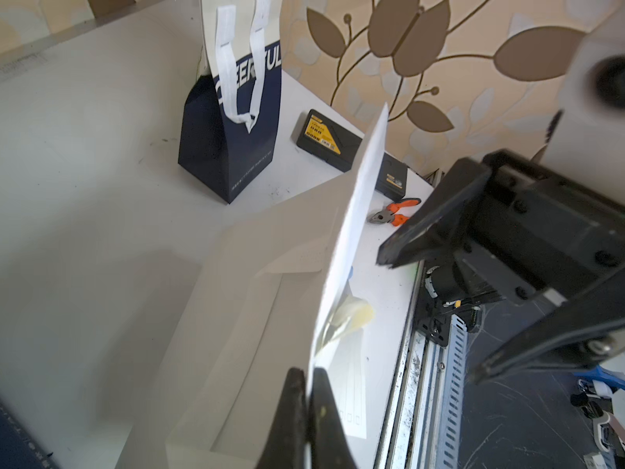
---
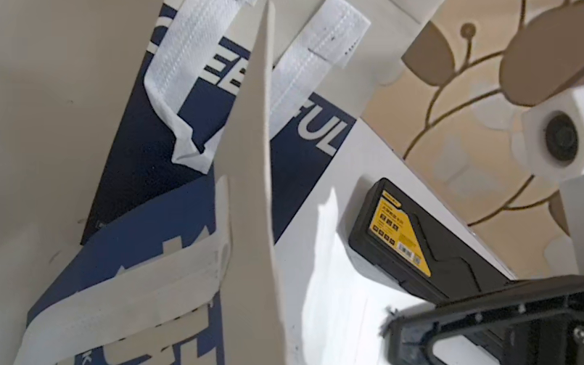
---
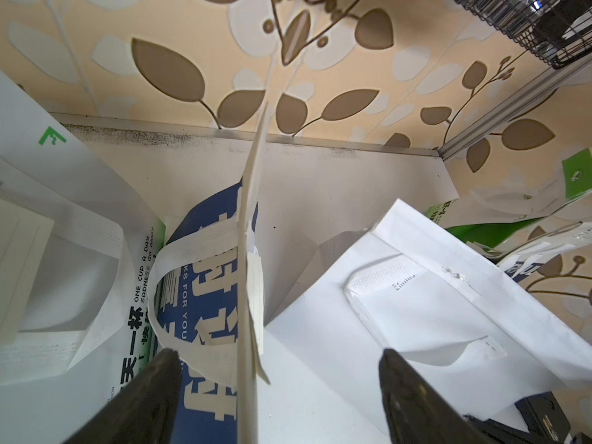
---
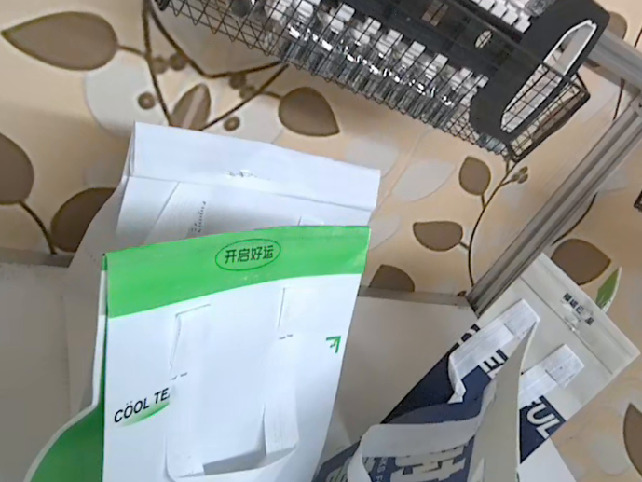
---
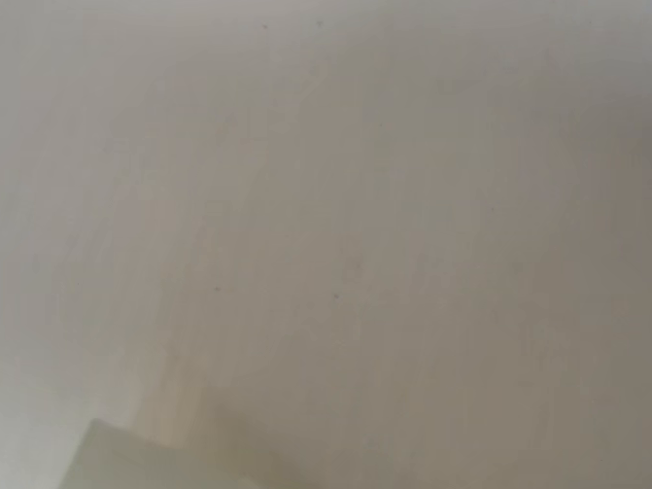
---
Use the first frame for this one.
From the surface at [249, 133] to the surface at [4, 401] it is 14 in.
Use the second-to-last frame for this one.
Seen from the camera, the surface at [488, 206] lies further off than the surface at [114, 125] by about 12 in.
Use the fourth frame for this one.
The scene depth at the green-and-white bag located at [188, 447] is 15 in.
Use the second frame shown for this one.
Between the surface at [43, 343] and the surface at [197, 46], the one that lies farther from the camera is the surface at [197, 46].
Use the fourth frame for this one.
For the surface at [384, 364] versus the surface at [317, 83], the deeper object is the surface at [384, 364].
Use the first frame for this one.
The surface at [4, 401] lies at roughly 9 in from the camera.
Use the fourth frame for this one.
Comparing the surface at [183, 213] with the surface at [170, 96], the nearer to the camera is the surface at [183, 213].
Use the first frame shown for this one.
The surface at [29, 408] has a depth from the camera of 10 in.
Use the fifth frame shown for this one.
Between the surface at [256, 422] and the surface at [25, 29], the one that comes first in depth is the surface at [256, 422].
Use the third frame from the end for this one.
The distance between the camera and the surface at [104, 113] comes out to 15 in.
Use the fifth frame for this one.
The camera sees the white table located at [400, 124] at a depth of 4 in.
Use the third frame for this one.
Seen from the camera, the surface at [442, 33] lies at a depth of 17 in.
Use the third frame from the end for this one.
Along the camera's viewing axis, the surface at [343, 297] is 12 in out.
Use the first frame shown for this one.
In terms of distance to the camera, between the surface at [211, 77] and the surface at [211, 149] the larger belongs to the surface at [211, 149].
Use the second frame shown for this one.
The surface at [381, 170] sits 22 in from the camera.
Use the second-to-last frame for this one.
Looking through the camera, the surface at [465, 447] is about 19 in away.
